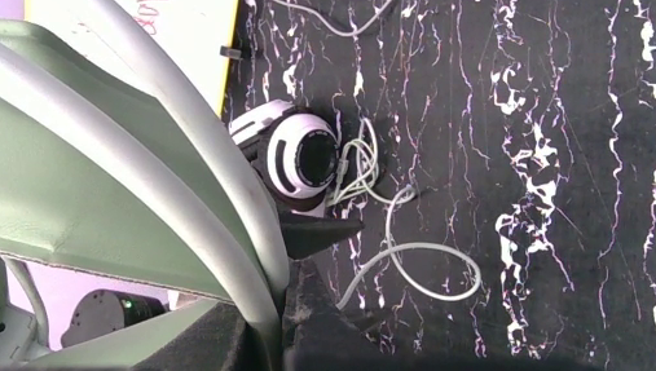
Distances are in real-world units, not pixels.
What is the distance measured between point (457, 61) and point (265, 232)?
0.48 meters

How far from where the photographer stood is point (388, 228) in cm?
64.2

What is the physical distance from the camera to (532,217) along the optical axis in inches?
20.08

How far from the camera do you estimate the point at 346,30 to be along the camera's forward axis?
65.5cm

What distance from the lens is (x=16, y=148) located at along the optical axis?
3.82 inches

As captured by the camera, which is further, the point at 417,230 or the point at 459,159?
the point at 417,230

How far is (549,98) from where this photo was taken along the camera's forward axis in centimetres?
48.7

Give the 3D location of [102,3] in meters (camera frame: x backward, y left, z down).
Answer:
(-0.100, 0.040, -0.033)

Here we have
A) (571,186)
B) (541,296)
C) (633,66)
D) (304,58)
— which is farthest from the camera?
(304,58)

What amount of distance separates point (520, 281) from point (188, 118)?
0.48 meters

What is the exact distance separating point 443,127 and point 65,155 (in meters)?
0.50

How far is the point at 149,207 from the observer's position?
0.09 m

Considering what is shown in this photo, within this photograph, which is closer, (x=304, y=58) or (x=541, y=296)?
(x=541, y=296)

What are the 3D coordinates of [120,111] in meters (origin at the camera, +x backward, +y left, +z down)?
(-0.102, 0.038, -0.014)

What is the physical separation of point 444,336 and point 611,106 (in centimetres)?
28.8

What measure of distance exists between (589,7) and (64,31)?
0.64m

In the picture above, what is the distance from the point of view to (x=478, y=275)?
1.839 feet

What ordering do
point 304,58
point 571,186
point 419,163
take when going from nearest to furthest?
point 571,186 → point 419,163 → point 304,58

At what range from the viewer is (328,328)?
0.303 ft

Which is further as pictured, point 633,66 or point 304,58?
point 304,58

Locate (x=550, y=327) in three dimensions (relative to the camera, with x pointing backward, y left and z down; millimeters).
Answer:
(-509, -201, 129)

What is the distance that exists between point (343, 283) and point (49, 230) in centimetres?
62.7

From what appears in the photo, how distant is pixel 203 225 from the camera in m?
0.10
